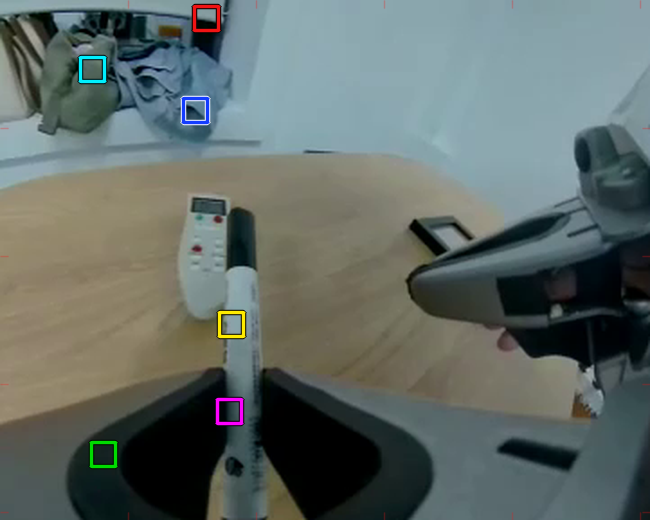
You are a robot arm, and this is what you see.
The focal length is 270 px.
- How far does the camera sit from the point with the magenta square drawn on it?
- 97 millimetres
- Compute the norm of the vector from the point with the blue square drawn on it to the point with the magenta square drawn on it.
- 692 millimetres
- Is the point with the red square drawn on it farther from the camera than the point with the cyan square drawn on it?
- yes
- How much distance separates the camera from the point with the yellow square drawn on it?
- 112 millimetres
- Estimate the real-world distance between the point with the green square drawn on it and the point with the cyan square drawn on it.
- 657 millimetres
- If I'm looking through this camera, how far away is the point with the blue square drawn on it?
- 561 millimetres
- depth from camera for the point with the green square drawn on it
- 40 millimetres
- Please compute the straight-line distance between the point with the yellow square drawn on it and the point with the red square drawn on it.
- 936 millimetres
